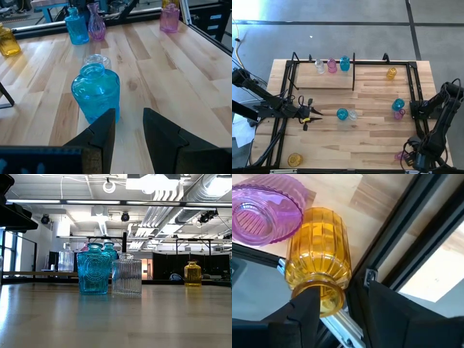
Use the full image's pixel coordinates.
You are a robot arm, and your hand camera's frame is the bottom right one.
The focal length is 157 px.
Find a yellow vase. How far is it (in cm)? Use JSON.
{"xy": [317, 250], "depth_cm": 11.4}
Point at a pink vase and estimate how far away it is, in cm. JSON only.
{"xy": [255, 215], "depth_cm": 11.0}
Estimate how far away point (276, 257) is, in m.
0.21
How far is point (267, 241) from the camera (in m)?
0.12
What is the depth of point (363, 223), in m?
0.20
